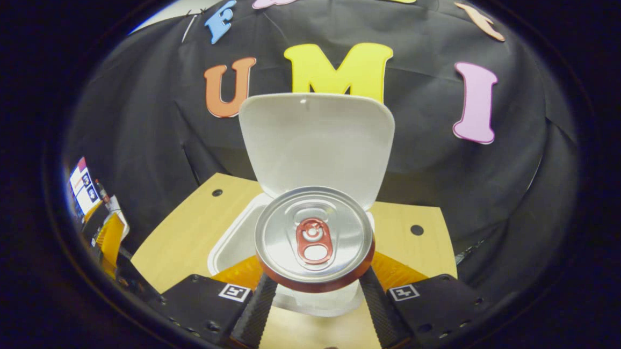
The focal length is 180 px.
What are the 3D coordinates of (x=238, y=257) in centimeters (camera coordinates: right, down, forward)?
(-11.1, 14.2, 21.3)

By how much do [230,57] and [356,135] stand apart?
2.369 ft

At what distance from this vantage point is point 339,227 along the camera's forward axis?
0.09 meters

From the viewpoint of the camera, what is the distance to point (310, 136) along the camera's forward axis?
19.7cm

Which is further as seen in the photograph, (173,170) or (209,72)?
(173,170)

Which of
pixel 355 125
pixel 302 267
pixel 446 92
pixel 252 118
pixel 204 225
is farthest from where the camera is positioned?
pixel 204 225

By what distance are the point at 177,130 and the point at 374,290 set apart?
3.792ft

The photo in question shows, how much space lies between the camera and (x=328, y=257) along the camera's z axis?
0.08 metres

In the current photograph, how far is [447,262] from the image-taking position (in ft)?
1.15

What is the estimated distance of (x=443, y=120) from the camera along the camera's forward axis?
371 millimetres

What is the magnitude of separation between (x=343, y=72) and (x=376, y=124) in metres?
0.39

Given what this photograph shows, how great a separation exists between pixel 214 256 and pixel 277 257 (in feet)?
0.53

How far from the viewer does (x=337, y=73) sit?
435 mm

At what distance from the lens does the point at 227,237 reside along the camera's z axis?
8.19 inches

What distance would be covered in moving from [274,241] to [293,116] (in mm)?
152

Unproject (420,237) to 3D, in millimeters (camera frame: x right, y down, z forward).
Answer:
(382, 252, 474)

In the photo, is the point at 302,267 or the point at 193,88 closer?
the point at 302,267

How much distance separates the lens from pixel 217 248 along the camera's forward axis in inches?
7.43

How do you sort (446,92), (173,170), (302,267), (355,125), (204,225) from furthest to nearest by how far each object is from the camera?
(173,170) → (204,225) → (446,92) → (355,125) → (302,267)

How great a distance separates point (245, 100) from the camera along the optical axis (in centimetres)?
18.3

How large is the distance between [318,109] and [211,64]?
2.552 ft

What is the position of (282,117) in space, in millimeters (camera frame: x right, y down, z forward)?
(-34, -75, 189)

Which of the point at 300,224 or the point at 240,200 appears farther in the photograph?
the point at 240,200
